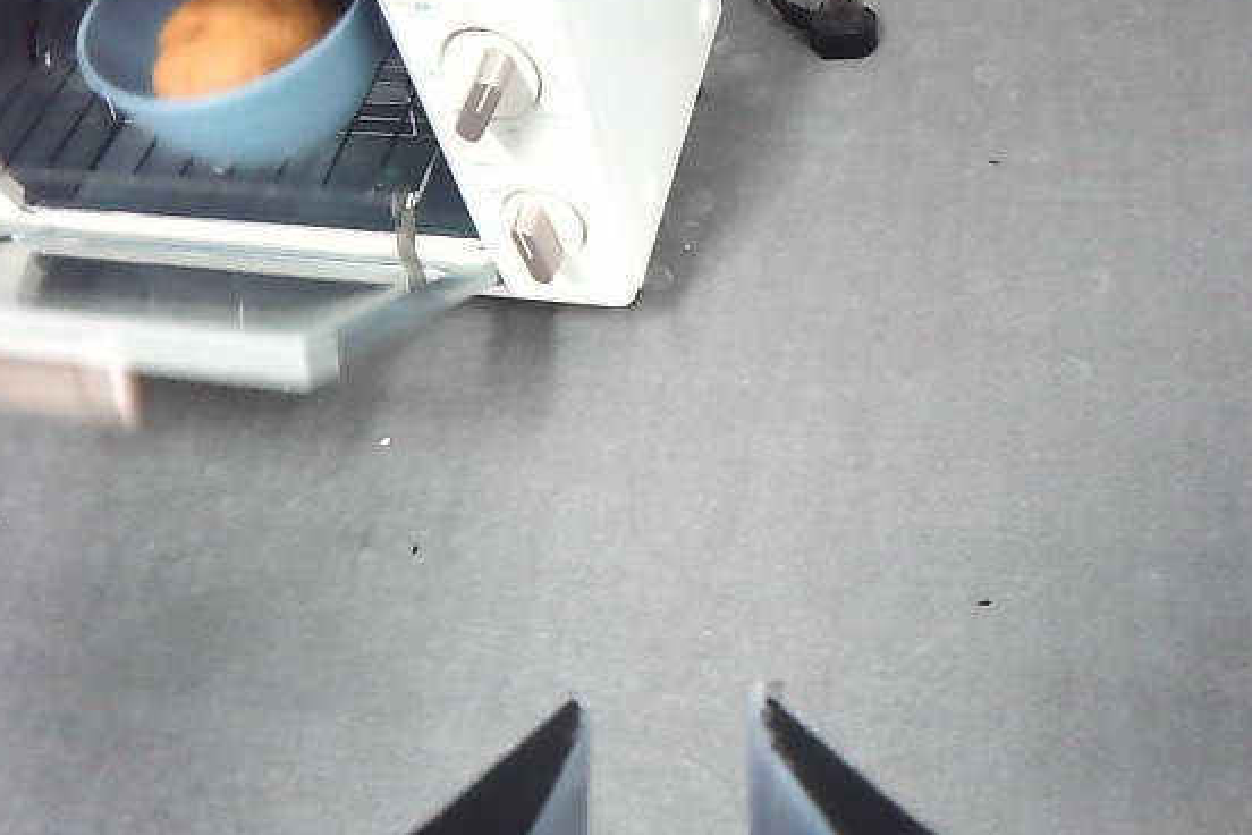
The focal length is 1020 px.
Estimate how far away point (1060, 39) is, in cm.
55.4
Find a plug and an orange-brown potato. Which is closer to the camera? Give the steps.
Plug: pixel (826, 19), depth ≈ 56.7 cm
Orange-brown potato: pixel (234, 35), depth ≈ 40.7 cm
Compare the depths: 40.7 < 56.7
Answer: orange-brown potato
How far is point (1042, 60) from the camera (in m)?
0.549
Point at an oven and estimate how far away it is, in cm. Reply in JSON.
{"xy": [620, 78], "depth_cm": 40.2}
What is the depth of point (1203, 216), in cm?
48.7
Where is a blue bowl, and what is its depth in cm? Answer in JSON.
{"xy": [280, 100], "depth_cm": 40.4}
